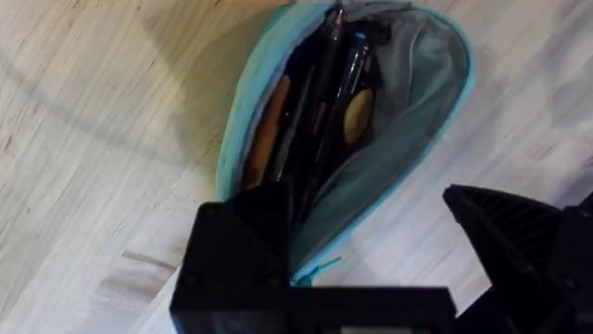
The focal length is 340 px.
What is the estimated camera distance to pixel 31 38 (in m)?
0.197

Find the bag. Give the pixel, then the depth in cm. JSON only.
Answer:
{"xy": [407, 121], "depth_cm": 21.7}

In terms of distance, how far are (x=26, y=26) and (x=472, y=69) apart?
0.253 meters

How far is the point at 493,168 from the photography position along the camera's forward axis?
0.343 metres

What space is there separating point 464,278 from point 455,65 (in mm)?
314

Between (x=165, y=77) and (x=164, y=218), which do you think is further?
(x=164, y=218)

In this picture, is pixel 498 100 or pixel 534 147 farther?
pixel 534 147

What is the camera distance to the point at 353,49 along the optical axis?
0.215 metres

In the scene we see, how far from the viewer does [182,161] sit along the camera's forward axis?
9.96 inches

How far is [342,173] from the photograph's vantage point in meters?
0.239

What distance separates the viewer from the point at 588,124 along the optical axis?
35.2cm

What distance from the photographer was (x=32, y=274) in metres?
0.260

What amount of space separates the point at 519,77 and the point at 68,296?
1.410ft

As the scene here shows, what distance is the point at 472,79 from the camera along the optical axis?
7.31 inches

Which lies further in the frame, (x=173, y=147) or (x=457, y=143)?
(x=457, y=143)

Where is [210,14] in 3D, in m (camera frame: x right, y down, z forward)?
(-0.053, -0.100, 0.216)

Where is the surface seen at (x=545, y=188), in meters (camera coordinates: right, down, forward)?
(0.282, 0.021, 0.379)

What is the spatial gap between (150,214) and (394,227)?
22.8cm
